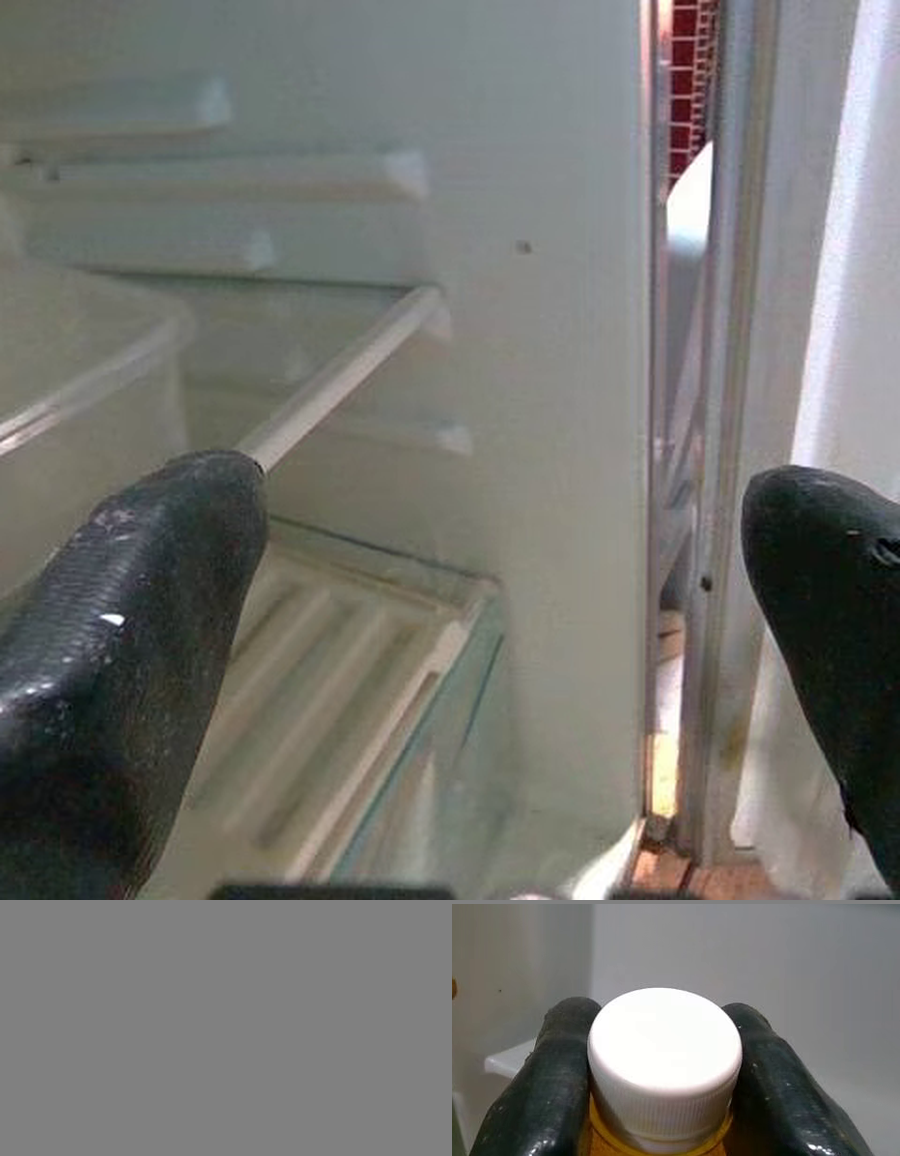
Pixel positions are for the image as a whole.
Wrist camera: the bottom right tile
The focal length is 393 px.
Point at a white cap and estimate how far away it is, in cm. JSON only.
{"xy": [666, 1051], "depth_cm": 6.8}
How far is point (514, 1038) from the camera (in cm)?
23.3
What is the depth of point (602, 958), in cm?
22.4
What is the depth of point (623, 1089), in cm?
6.4
